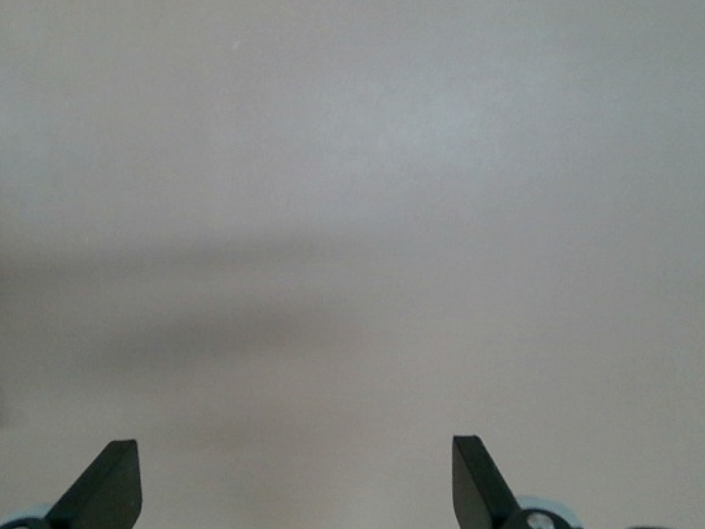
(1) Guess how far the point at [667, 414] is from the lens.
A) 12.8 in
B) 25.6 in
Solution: B)
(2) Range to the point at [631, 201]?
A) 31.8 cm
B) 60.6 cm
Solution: B)
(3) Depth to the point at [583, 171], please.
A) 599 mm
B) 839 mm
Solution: A)
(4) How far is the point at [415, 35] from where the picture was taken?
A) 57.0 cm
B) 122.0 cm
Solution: A)
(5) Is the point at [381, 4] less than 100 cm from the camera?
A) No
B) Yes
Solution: B)
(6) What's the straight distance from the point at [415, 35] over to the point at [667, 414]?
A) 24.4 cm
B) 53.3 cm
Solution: B)
